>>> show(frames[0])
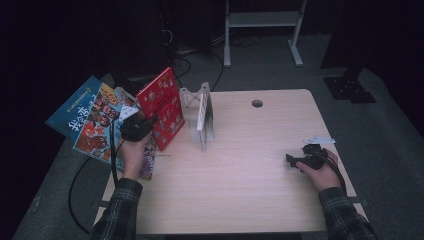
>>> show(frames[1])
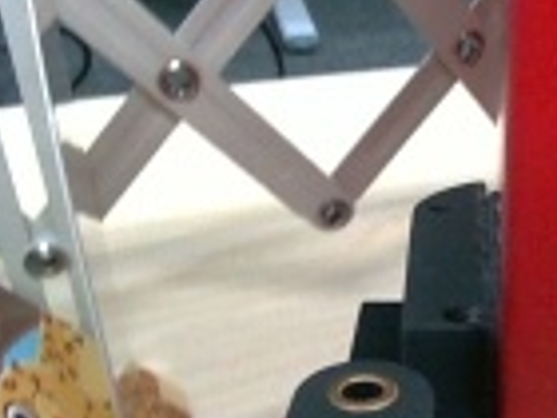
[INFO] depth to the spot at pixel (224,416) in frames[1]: 0.266 meters
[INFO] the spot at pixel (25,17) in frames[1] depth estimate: 0.181 meters
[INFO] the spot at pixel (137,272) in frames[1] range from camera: 0.313 meters
